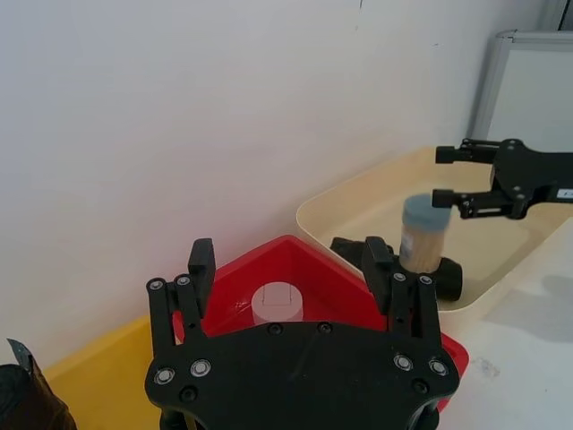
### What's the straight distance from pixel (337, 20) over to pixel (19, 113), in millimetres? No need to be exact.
Going straight from pixel (337, 20) to pixel (19, 113) covers 354 mm.

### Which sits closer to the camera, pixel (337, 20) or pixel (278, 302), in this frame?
Between pixel (337, 20) and pixel (278, 302), the lens is nearest to pixel (278, 302).

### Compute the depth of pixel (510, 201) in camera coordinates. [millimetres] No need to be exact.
The distance from the camera to pixel (510, 201) is 285 mm.

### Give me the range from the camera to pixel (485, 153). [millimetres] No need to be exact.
The camera is separated from pixel (485, 153) by 338 mm.

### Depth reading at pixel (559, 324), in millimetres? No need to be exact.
Pixel (559, 324) has a depth from the camera of 419 mm.

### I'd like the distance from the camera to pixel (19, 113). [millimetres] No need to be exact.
The estimated depth of pixel (19, 113) from the camera is 261 mm.

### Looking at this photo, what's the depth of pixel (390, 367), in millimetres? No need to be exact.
Along the camera's viewing axis, pixel (390, 367) is 105 mm out.

